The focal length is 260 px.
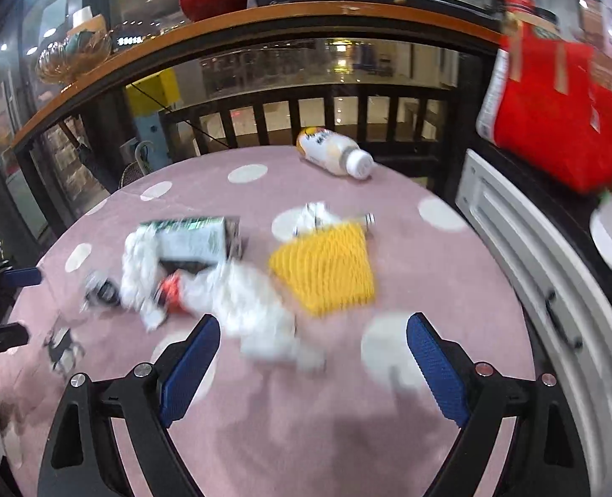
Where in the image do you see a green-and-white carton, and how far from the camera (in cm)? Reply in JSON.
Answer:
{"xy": [192, 239], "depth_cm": 23.6}

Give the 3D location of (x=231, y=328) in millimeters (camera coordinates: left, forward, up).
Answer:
(56, 183, -60)

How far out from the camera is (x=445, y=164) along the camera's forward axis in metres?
1.070

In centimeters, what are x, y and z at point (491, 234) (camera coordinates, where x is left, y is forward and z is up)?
(-37.4, 42.6, 2.9)

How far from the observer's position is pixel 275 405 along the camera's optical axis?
16.5 cm

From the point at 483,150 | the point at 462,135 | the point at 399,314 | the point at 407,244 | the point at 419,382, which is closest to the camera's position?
the point at 419,382

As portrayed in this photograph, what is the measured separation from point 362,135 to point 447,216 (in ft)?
2.892

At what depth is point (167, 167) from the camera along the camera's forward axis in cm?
52.5

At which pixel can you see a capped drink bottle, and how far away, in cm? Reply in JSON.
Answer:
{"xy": [335, 151], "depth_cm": 35.7}

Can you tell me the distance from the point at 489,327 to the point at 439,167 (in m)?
1.151

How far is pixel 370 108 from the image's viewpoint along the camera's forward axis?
0.968 metres

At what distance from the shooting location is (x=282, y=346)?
6.98 inches

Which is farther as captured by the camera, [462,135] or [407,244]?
[462,135]

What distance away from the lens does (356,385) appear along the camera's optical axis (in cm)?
17.1

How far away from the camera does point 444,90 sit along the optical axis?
0.857 metres

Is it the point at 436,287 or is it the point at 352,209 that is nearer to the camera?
the point at 436,287

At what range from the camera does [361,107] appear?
0.955m

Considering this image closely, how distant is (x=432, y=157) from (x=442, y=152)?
0.058 meters

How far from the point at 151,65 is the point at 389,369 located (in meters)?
0.599
